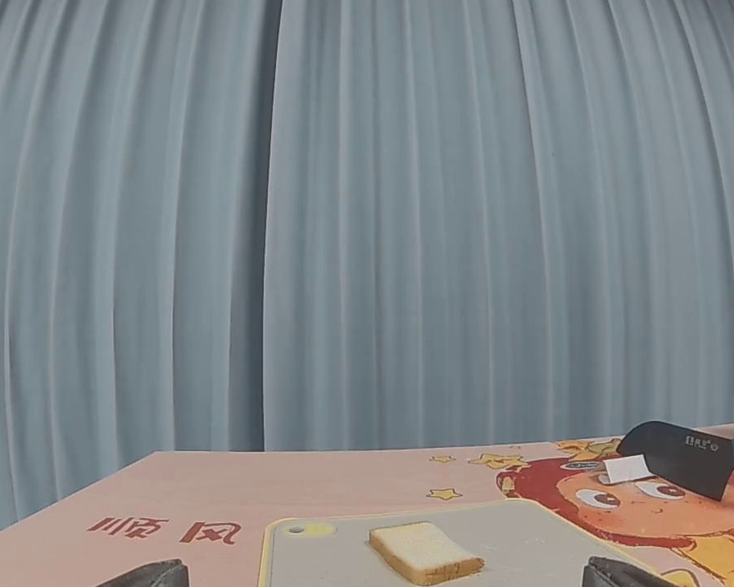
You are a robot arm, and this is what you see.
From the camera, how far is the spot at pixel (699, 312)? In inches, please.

49.1 inches

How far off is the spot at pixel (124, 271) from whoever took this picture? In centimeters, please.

117.8 centimeters

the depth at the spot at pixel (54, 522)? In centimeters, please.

31.4 centimeters

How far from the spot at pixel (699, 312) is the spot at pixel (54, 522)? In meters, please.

1.727 meters

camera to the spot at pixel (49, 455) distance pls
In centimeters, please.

109.2 centimeters

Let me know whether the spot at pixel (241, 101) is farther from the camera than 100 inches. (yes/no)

no

